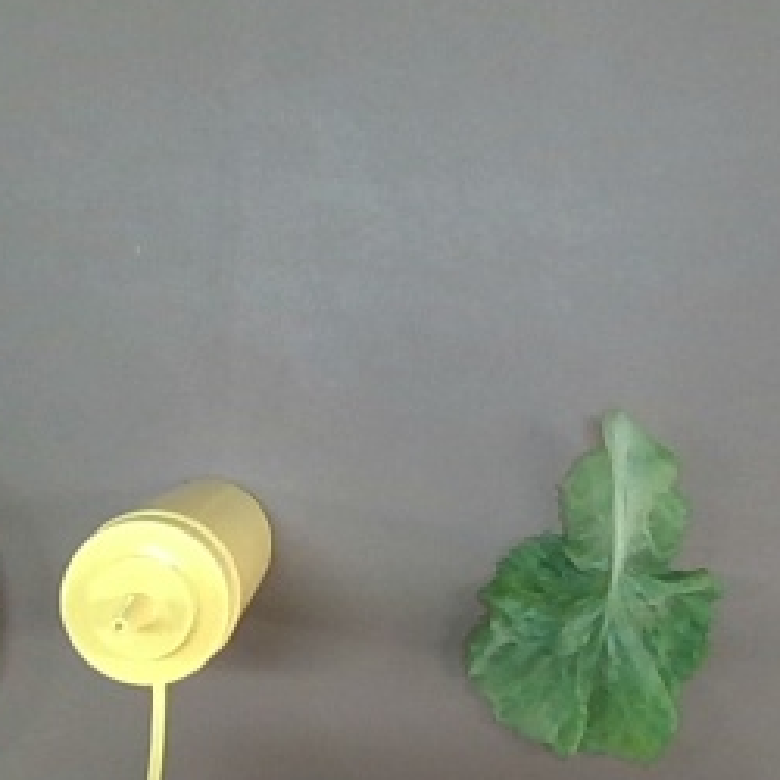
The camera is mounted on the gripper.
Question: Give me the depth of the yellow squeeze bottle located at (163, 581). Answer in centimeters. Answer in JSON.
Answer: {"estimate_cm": 42.7}

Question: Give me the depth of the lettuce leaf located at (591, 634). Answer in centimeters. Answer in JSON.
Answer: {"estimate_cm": 58.5}

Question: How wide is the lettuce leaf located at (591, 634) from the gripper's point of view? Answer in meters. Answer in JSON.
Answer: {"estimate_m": 0.108}

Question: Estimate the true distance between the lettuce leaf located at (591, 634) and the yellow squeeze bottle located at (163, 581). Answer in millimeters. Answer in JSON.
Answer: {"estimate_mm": 236}

